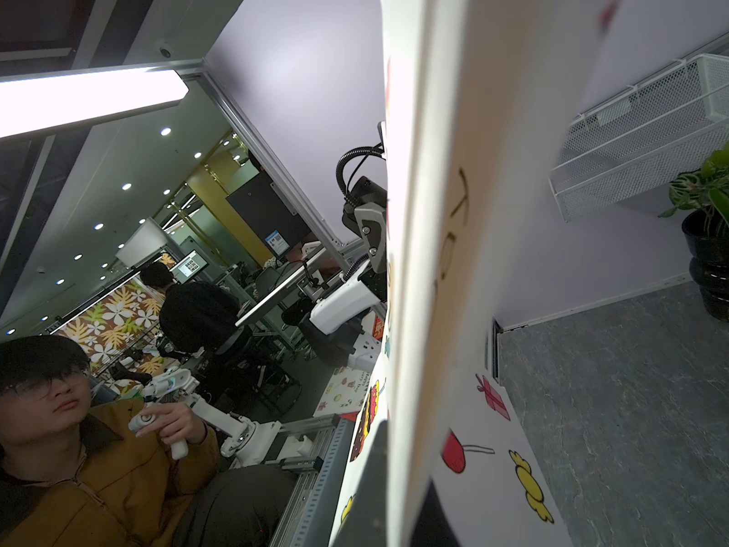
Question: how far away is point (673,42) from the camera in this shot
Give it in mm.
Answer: 439 mm.

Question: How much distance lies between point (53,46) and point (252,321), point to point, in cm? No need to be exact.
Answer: 225 cm.

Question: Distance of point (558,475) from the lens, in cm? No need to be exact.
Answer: 50 cm.

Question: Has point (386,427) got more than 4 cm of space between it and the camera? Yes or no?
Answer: Yes.

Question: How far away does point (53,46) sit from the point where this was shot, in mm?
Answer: 1992 mm.

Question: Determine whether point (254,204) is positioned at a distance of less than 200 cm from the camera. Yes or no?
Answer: Yes.

